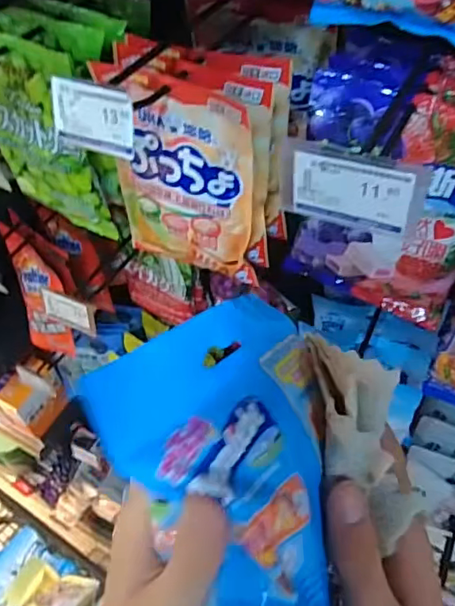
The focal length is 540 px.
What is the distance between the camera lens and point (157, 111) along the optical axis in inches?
17.32

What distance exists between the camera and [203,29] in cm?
54.7

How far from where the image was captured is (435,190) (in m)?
0.423

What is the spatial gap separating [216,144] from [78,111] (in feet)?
0.377

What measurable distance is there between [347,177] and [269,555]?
0.638 feet

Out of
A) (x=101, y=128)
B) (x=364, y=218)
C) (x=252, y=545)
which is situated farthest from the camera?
(x=101, y=128)

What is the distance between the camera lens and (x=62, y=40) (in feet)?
1.582

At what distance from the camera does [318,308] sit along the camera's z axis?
703 millimetres

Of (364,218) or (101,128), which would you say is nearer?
(364,218)

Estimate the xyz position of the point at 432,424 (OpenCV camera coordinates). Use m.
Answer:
(0.338, 0.201, 0.894)

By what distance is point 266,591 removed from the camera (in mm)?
208

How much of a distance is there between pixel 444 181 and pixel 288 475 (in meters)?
0.284

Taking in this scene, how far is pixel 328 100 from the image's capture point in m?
0.415

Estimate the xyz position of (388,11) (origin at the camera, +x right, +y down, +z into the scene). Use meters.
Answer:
(0.104, -0.190, 0.358)

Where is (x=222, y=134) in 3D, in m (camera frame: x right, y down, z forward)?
(-0.004, -0.130, 0.420)

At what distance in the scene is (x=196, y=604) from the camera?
22.0cm

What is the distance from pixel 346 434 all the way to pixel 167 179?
0.301 meters

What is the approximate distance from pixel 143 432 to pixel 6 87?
0.423 metres

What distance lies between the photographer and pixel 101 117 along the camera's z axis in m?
0.350

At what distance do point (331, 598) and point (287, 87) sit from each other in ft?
1.198

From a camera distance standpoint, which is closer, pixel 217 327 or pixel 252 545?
pixel 252 545

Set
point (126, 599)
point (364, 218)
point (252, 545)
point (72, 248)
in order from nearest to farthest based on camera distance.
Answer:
point (252, 545), point (126, 599), point (364, 218), point (72, 248)

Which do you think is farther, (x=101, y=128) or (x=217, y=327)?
(x=101, y=128)
